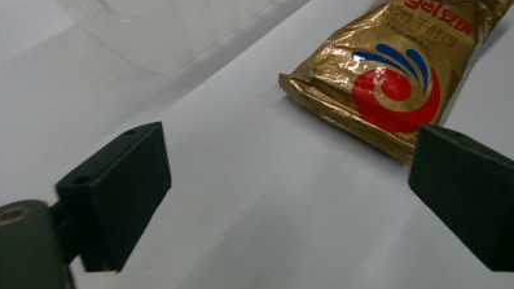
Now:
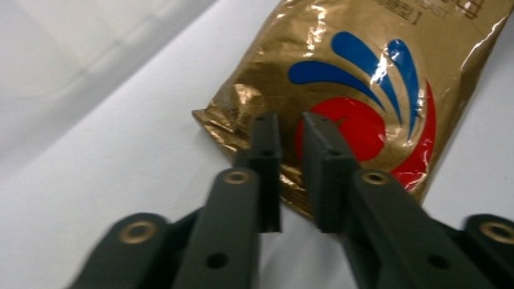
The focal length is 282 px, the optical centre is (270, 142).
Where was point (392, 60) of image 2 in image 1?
[410, 57]
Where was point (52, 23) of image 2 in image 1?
[189, 24]
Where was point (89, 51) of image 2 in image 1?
[199, 45]
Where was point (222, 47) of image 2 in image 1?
[288, 50]
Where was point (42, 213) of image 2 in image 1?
[174, 141]
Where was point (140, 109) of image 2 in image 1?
[234, 84]
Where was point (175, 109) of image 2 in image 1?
[258, 86]
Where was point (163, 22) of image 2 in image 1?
[241, 33]
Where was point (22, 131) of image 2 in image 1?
[154, 94]
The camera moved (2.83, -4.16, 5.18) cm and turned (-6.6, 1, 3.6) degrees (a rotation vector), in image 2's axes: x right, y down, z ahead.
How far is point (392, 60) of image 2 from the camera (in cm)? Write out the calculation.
Same point in image 1: (410, 57)
Lens distortion: small
With the camera's turn undone = (410, 57) rotated by (6.6, -1, -3.6) degrees = (403, 12)
Parallax in y = 12 - 60 = -48 px
Pixels from centre = 12 - 142 = -130 px
Depth = (focal length * move down - pixels from centre * move ahead) / parallax = (282 * (-4.16) - (-130) * 5.18) / (-48) = (-1173.12 - (-673.4)) / (-48) = -499.72 / (-48) = 10.4 cm
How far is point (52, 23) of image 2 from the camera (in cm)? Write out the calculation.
Same point in image 1: (189, 24)
Lens distortion: small
With the camera's turn undone = (189, 24) rotated by (6.6, -1, -3.6) degrees = (170, -11)
Parallax in x = 170 - 52 = 118 px
Pixels from centre = 170 - 270 = -100 px
Depth = (focal length * move right - pixels from centre * move ahead) / parallax = (282 * 2.83 - (-100) * 5.18) / 118 = (798.06 - (-518)) / 118 = 1316.06 / 118 = 11.2 cm
